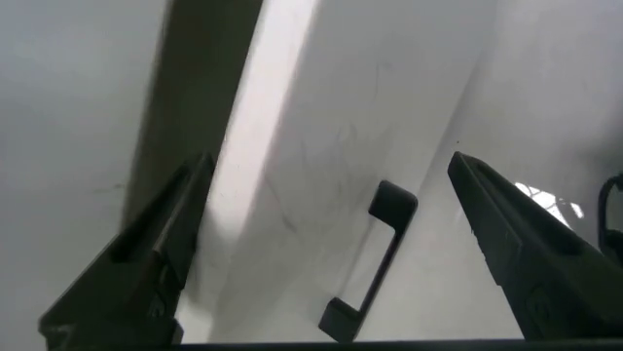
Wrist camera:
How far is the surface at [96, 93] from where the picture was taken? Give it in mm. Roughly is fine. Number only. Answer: 112
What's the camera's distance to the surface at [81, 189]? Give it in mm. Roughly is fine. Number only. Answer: 121
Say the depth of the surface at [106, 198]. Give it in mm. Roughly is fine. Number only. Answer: 129
